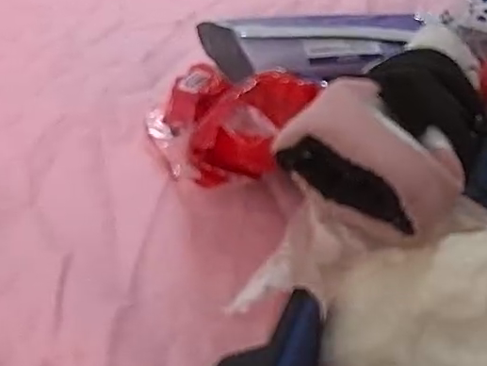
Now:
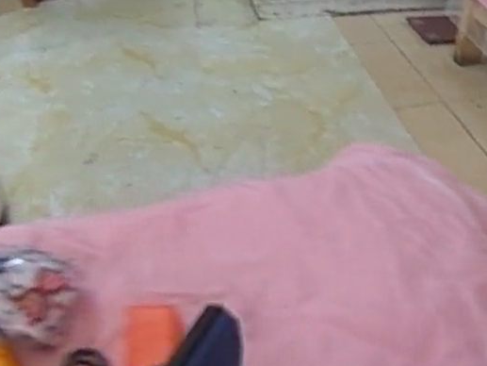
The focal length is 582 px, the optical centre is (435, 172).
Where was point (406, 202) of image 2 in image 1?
out of view
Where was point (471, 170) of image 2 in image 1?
out of view
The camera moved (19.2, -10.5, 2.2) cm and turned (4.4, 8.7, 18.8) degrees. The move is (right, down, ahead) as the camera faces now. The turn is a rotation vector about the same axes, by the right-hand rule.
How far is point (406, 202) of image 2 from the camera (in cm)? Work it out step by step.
In image 1: out of view, so can't triangulate
Depth by eye: about 36.2 cm
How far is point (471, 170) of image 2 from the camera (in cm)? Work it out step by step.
In image 1: out of view, so can't triangulate
Depth by eye: about 169.3 cm
